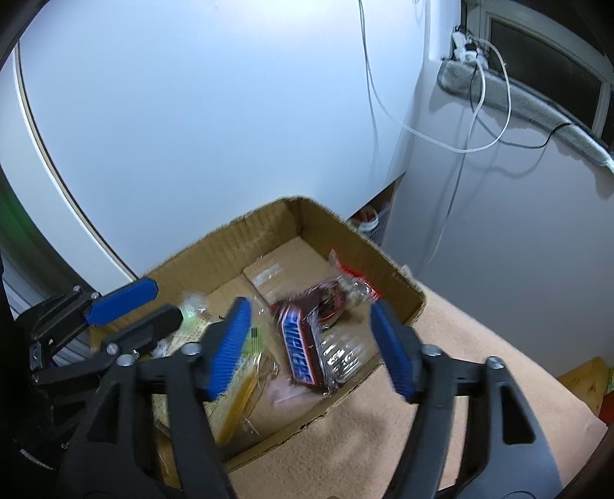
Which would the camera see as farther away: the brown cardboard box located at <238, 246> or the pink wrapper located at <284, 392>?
brown cardboard box
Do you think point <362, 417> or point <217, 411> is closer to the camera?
point <217, 411>
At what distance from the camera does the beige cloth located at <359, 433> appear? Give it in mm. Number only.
141
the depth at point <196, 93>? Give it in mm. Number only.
156
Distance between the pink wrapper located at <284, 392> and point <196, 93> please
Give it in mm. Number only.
261
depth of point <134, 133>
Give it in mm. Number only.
135
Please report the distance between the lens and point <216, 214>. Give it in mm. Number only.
247
